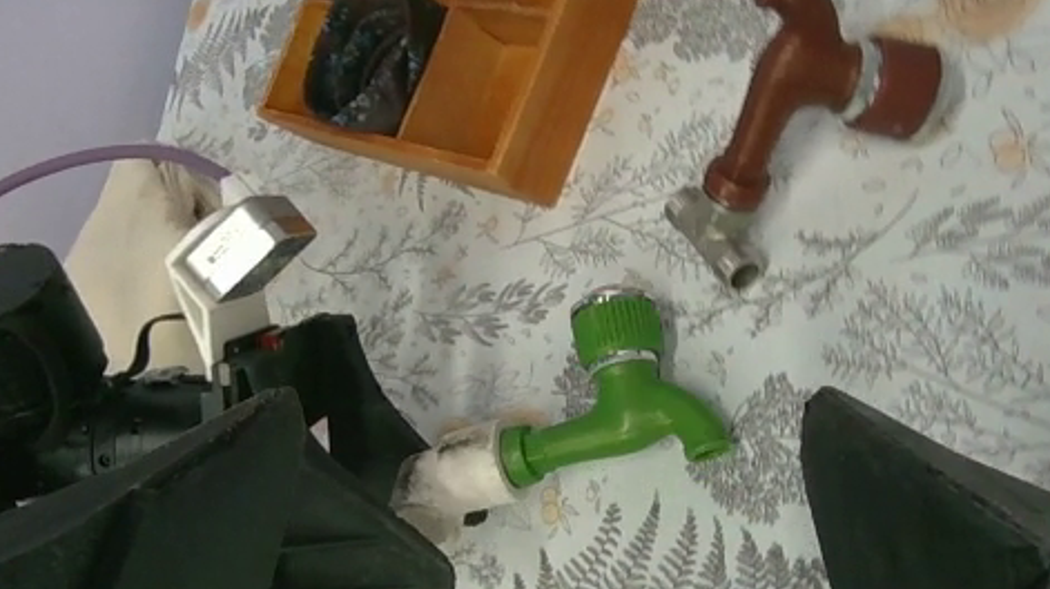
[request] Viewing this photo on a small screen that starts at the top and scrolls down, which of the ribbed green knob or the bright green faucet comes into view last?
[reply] the bright green faucet
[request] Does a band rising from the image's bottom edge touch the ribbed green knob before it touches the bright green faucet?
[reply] no
